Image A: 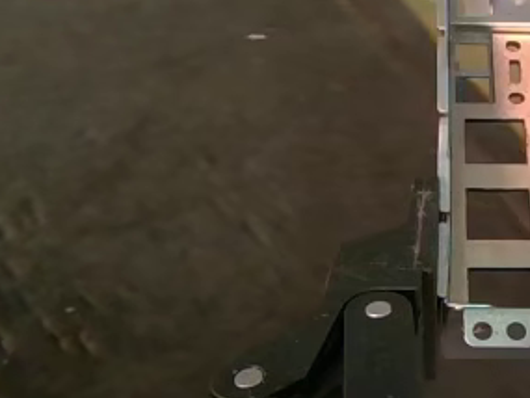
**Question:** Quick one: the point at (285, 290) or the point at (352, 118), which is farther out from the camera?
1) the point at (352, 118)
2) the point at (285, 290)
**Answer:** 1

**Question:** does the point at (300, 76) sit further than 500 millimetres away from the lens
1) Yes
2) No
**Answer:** 2

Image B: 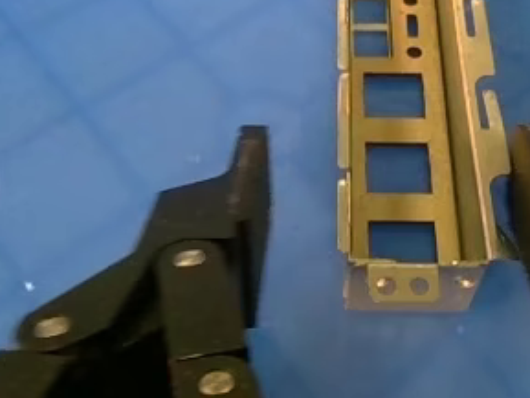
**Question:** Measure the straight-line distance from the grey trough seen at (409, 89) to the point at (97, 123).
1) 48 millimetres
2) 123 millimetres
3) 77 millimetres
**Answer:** 3

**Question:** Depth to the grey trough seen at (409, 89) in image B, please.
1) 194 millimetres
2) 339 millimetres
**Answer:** 1

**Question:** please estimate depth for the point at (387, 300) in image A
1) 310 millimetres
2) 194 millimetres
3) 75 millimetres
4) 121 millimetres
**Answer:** 4

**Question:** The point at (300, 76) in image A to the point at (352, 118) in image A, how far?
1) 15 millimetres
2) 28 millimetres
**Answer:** 2

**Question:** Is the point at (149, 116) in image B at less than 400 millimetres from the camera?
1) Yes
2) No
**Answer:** 1

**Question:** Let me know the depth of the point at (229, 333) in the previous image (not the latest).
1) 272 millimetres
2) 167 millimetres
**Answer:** 1

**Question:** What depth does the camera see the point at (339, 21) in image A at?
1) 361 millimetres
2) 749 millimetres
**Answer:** 1

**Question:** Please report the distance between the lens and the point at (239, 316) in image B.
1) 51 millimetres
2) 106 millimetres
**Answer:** 2

